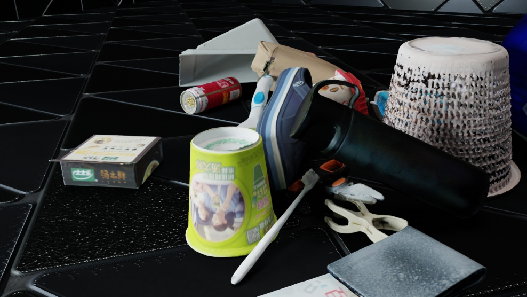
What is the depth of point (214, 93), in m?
1.016
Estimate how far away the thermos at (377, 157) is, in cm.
58.7
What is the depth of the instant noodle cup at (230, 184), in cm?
57.1
